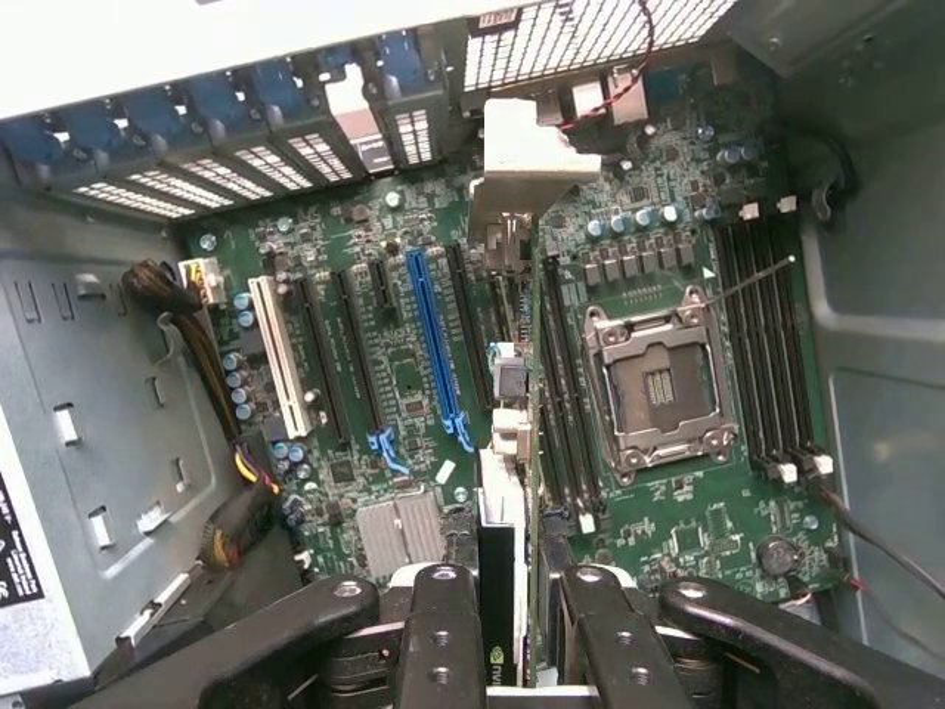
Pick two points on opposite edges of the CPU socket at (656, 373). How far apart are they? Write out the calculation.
Physical size ≈ 8.3 cm
Edges: (645, 314), (674, 459)
Size in the image = √((674 - 645)² + (459 - 314)²) = 148 px
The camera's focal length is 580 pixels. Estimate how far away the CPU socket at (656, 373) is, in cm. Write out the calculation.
Depth = focal length × physical size / size in the image = 580 × 8.3 / 148 = 32.5 cm
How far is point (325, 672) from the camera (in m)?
0.09
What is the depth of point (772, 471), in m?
0.32
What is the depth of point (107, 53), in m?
0.15
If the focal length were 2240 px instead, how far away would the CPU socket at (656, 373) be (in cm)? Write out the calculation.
Depth = focal length × physical size / size in the image = 2240 × 8.3 / 148 = 125.6 cm
